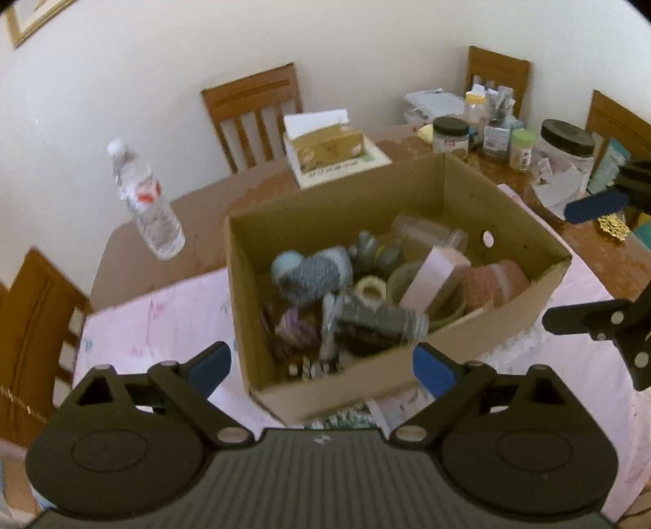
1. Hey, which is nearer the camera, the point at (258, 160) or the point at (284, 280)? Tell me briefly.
The point at (284, 280) is nearer.
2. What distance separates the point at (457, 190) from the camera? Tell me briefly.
Roughly 13.8 in.
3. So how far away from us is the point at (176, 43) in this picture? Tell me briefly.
Roughly 31.4 in.
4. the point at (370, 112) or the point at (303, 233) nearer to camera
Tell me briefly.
The point at (303, 233) is nearer.
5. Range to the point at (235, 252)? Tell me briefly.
11.6 in, roughly.
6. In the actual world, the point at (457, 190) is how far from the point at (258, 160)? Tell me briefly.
Approximately 41.0 in.
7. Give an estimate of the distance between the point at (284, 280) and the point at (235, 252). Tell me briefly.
That's roughly 2.3 in.
